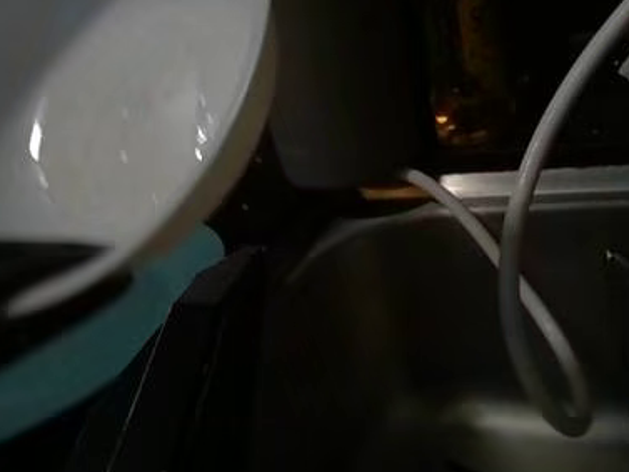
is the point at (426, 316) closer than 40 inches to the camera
yes
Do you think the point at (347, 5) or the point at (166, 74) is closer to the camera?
the point at (166, 74)
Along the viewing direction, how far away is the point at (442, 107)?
18.4 inches
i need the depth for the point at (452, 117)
18.5 inches
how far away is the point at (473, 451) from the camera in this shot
19.5 inches
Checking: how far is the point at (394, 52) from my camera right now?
17.3 inches
